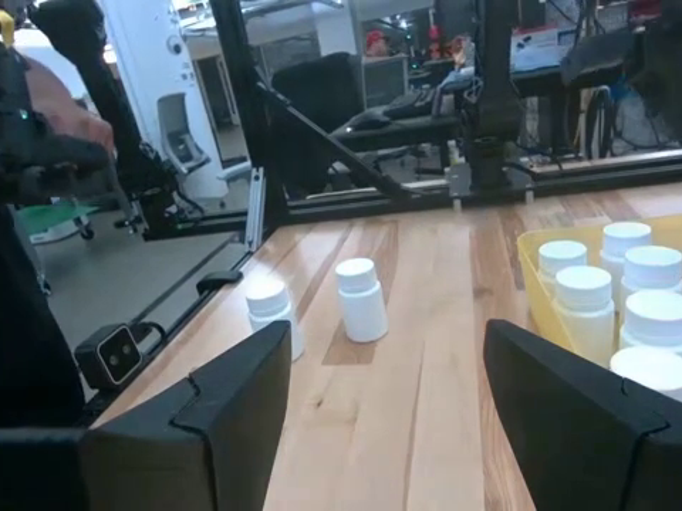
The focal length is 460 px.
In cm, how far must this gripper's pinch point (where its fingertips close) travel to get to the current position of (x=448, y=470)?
21.3

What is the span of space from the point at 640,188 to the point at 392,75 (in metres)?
2.257

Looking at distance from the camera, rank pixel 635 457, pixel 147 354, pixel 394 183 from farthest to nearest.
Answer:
pixel 394 183, pixel 147 354, pixel 635 457

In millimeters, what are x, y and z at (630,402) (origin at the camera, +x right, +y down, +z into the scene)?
(42, 21, 66)

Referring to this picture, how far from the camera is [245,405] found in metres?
0.072

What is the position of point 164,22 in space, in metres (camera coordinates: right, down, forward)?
(-1.410, -1.864, 3.686)

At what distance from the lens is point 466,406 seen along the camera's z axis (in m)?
0.327

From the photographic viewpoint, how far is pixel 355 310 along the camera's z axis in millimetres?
415

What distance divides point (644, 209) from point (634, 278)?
12.91 inches

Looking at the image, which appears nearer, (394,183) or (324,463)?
(324,463)

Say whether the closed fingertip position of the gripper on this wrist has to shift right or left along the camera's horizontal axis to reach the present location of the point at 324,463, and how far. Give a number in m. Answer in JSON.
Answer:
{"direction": "left", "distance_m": 0.023}

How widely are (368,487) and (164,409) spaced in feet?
0.824

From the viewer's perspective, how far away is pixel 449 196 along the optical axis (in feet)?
2.410

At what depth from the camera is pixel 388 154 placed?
4.095ft

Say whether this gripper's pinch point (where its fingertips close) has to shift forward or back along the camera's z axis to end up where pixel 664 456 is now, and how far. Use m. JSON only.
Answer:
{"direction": "back", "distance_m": 0.055}

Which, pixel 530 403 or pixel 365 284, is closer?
pixel 530 403

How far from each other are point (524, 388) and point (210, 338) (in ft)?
1.471

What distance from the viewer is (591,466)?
67mm

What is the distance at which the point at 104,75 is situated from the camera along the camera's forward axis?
69.3 cm

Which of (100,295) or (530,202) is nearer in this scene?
(530,202)

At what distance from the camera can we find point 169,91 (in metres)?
3.788

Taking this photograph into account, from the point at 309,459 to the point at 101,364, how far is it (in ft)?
0.709

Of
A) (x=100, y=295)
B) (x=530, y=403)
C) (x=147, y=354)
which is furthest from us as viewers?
(x=100, y=295)

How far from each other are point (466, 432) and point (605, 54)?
0.267m

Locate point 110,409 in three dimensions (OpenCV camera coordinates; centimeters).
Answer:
(-20.4, 13.6, 40.7)

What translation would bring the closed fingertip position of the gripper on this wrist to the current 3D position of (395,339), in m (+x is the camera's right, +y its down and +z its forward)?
(0.038, 0.058, 0.313)

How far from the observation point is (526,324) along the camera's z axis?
40.4 cm
